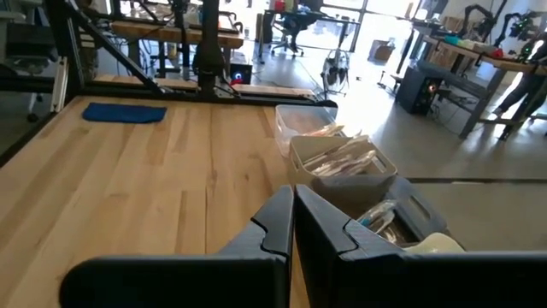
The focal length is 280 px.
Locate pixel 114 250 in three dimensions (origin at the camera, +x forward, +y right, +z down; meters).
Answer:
(0.395, -0.226, 0.142)

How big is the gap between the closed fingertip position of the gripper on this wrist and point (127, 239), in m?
0.397

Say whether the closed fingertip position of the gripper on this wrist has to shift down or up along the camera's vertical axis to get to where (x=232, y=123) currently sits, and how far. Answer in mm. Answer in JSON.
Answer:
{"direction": "up", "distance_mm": 95}

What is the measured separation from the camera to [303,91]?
102.8 cm

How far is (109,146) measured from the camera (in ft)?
1.971

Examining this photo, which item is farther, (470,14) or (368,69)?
(368,69)

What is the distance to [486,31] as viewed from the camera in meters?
3.278

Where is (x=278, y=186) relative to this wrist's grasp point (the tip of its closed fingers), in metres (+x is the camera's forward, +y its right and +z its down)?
(0.463, 0.003, 0.053)

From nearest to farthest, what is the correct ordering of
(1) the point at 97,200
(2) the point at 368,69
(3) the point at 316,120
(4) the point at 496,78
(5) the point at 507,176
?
1. (1) the point at 97,200
2. (3) the point at 316,120
3. (5) the point at 507,176
4. (4) the point at 496,78
5. (2) the point at 368,69

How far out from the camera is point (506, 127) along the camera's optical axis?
3217 millimetres

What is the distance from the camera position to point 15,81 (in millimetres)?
760

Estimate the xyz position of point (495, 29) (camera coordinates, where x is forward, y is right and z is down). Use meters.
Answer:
(3.325, 2.710, -1.472)

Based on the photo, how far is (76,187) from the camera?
1.591ft

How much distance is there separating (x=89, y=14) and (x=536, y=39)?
396.8 centimetres

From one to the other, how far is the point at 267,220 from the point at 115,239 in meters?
0.423

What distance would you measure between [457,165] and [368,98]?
5.130 ft

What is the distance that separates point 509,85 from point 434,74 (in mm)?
868

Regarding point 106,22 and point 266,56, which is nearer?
point 106,22

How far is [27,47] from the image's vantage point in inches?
78.18

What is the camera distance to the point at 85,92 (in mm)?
783

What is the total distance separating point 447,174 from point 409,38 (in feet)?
9.160

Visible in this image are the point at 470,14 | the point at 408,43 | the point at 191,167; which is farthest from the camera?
the point at 408,43

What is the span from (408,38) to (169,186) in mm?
4783

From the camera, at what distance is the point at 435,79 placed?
3321 mm

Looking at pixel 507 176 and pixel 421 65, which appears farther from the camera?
pixel 421 65

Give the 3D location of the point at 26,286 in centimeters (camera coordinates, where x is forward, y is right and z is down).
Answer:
(33.8, -30.2, 16.6)

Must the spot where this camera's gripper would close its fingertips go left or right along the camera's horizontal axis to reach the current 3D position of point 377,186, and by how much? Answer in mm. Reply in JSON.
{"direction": "right", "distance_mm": 191}
